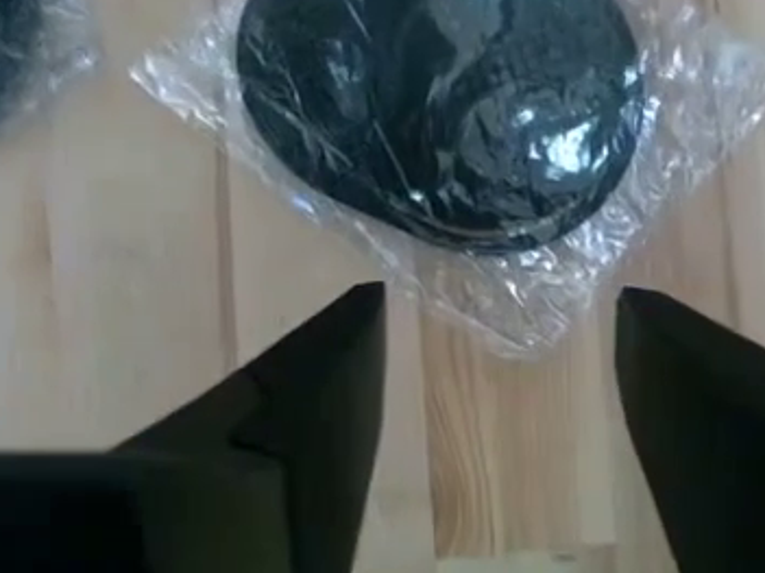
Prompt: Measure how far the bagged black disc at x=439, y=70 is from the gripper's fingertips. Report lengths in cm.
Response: Distance from the fingertips to the bagged black disc at x=439, y=70: 7.3 centimetres.

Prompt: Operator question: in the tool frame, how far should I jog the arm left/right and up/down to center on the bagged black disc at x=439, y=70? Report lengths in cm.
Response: Shift 0.9 centimetres left and 2.4 centimetres up.

